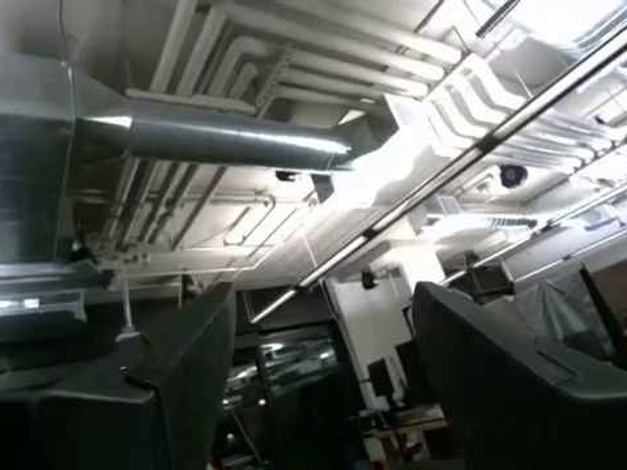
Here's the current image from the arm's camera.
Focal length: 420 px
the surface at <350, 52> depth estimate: 95 in.
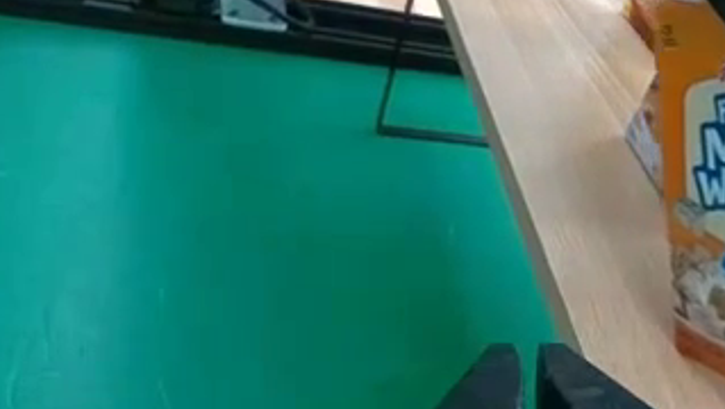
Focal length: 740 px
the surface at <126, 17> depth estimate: 23 in.
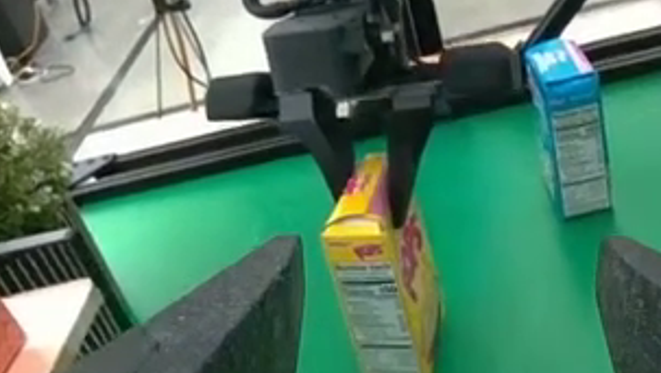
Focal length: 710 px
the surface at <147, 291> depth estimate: 25 in.
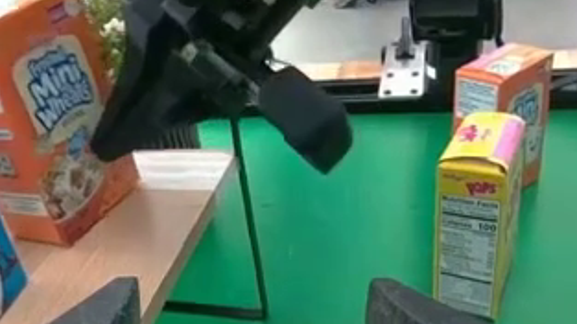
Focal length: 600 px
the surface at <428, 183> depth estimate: 23 in.
